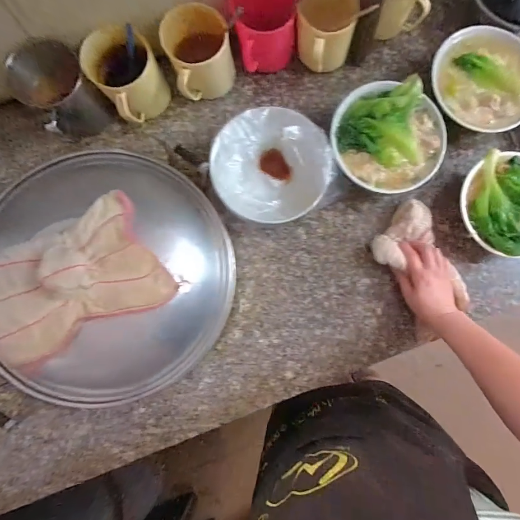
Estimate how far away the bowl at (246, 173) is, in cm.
51.7
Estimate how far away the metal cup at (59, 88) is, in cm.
50.3
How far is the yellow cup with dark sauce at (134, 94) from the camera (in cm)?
50.0
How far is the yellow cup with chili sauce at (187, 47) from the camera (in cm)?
51.7
